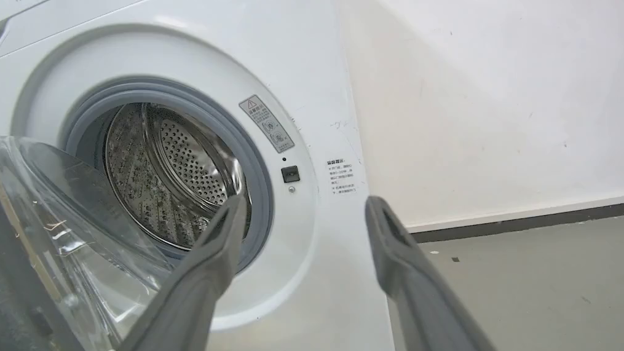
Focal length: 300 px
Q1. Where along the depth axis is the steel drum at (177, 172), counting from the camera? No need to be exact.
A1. It's about 79 cm away.

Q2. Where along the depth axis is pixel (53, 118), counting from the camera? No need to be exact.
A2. It's about 41 cm away.

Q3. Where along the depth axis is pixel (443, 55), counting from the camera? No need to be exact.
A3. It's about 75 cm away.

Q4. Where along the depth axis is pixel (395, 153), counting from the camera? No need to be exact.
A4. It's about 85 cm away.

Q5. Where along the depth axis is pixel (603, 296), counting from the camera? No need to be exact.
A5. It's about 64 cm away.

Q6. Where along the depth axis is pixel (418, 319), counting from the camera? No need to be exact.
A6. It's about 7 cm away.

